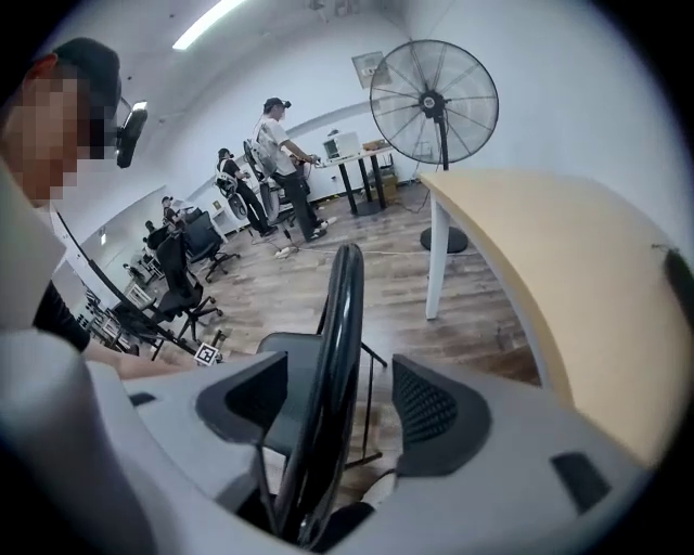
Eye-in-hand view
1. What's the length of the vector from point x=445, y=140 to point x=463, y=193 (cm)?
97.9cm.
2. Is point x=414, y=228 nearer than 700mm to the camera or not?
No.
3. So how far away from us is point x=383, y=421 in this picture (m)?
0.598m.
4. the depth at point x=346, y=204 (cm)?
270.9cm.
